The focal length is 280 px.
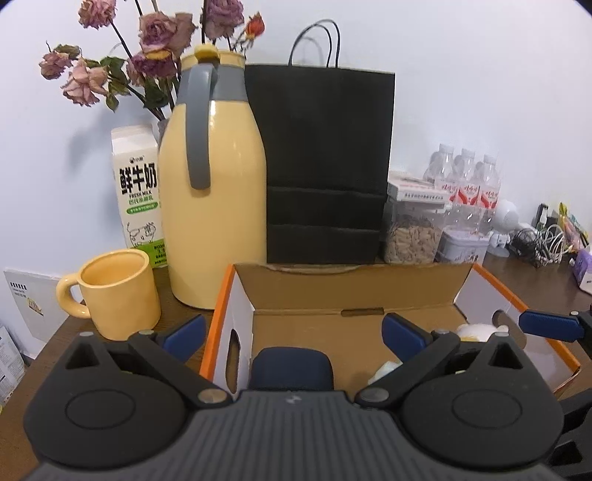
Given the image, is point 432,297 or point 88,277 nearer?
point 88,277

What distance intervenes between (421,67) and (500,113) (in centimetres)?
23.8

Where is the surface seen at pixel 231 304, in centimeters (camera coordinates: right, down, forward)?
(-6.0, 5.5, 25.8)

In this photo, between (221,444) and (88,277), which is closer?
(221,444)

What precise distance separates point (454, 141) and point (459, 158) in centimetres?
4.0

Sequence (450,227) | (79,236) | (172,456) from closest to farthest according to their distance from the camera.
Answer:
1. (172,456)
2. (450,227)
3. (79,236)

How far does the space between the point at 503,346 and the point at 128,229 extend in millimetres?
449

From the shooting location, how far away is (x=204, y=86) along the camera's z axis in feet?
0.68

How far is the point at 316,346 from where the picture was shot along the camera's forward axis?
29.0 centimetres

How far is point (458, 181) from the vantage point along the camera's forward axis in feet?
1.63

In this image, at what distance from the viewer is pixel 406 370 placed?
70 millimetres

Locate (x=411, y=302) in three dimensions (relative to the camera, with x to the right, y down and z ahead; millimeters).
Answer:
(160, 75, 348)

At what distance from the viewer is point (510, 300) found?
0.25m

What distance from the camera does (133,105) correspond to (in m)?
0.45

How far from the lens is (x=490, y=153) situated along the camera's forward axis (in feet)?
1.67

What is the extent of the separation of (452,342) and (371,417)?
0.05 m

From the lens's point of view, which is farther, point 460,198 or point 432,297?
point 460,198

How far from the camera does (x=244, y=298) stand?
0.31m

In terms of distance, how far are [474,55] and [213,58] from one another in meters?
0.57

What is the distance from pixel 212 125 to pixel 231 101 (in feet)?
0.13

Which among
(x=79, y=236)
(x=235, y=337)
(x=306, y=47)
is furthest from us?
(x=79, y=236)

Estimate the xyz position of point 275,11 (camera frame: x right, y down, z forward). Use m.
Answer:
(-0.036, -0.456, 0.388)

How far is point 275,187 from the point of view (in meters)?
0.43
